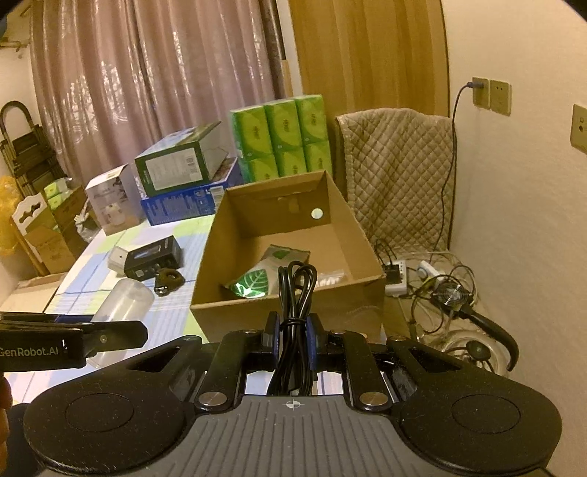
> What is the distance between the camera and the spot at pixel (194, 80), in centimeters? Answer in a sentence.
The spot at pixel (194, 80) has a depth from the camera of 132.3 cm.
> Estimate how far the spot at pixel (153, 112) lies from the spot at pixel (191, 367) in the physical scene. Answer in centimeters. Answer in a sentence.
The direct distance between the spot at pixel (191, 367) and the spot at pixel (153, 112) works out to 180.6 cm.
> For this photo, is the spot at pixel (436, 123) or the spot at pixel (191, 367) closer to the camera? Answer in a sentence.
Of the spot at pixel (436, 123) and the spot at pixel (191, 367), the lower depth value goes to the spot at pixel (191, 367).
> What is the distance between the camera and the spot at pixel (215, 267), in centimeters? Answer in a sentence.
By my estimate, the spot at pixel (215, 267) is 39.6 cm from the camera.
